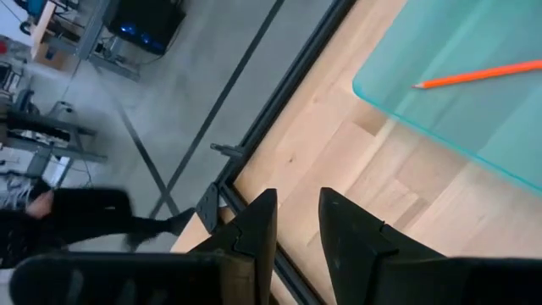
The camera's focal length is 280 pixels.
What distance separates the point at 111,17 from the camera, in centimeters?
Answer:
226.0 centimeters
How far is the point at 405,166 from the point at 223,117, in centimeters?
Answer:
166.8 centimeters
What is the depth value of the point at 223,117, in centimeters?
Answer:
187.7 centimeters
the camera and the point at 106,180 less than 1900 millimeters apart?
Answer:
no
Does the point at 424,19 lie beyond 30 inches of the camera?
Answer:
no
